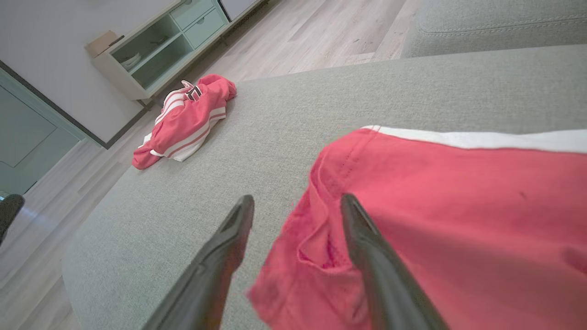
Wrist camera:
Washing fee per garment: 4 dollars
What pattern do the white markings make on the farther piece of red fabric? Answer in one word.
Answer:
Stripes
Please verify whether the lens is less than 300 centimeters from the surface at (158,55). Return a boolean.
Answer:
true
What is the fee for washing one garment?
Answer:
The fee for washing one garment is 4 dollars.
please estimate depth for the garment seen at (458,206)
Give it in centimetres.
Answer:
approximately 10.0 centimeters
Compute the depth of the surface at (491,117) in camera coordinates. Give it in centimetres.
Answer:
approximately 16.7 centimeters
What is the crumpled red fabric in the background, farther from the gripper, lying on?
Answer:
It is lying on a grey upholstered surface.
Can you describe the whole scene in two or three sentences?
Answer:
Two pieces of red and white fabric rest on a grey upholstered surface, one close to the dark gripper fingers and one farther away. Behind them is a room with a light wood-look floor and a low white cabinet with pale green parts. The view is tilted.
